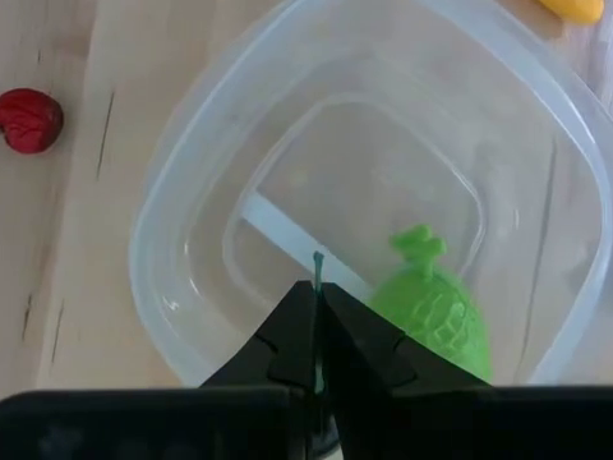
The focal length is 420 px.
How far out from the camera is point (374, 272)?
194 millimetres

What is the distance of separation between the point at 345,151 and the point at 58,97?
12.2cm

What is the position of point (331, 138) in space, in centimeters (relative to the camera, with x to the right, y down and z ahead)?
(1.1, -4.1, 18.7)

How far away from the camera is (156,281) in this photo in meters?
0.17

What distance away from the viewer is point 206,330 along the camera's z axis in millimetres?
177

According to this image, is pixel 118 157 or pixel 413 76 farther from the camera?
pixel 413 76

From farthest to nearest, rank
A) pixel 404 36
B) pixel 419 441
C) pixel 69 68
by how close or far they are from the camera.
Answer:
pixel 404 36 → pixel 69 68 → pixel 419 441

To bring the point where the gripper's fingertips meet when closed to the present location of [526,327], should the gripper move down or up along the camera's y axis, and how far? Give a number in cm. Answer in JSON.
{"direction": "down", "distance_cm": 3.1}

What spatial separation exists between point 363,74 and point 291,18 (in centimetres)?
4.0

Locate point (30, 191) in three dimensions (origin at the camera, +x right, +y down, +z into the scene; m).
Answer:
(-0.113, -0.016, 0.164)

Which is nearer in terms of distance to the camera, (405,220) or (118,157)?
(118,157)

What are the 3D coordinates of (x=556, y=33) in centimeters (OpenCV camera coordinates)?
(12.4, -9.8, 21.2)

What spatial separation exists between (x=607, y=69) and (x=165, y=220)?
23.2cm

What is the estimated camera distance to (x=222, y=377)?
0.06 m

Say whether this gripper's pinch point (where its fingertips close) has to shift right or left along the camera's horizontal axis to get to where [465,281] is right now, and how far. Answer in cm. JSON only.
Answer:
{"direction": "right", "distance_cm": 7.1}

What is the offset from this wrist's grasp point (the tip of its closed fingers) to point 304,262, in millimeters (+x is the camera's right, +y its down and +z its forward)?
(-6, -4, 78)

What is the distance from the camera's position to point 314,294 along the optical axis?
0.324 ft

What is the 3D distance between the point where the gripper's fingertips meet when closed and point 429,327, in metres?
0.06

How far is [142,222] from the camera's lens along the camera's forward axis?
17.2 centimetres

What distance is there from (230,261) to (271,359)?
0.383ft

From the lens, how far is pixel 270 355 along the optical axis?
6.7 cm

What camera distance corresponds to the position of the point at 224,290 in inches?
7.00

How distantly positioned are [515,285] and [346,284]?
88mm

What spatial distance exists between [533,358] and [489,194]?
8.7 cm

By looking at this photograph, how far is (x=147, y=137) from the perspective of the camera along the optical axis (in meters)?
0.17

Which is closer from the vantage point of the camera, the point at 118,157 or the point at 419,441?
the point at 419,441

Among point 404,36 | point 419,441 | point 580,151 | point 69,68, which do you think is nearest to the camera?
point 419,441
